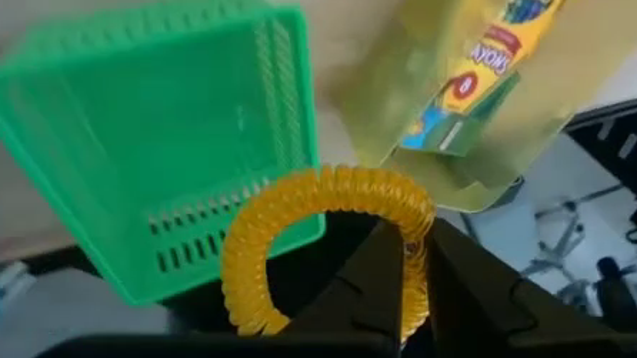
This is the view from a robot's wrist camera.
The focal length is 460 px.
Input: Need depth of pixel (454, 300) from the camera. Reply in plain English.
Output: 78 mm from the camera.
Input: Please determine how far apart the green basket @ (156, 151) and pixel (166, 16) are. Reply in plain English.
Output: Just about 100 mm.
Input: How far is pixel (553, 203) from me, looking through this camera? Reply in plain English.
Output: That's 2853 mm.
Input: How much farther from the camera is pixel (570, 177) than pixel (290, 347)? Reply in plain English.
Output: Just about 2667 mm.
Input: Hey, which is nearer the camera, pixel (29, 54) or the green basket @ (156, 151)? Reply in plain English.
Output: That would be pixel (29, 54).
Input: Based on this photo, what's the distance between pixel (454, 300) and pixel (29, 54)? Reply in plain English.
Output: approx 161 mm
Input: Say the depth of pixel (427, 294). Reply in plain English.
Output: Looks like 97 mm.
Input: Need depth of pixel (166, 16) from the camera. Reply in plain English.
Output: 190 mm from the camera.
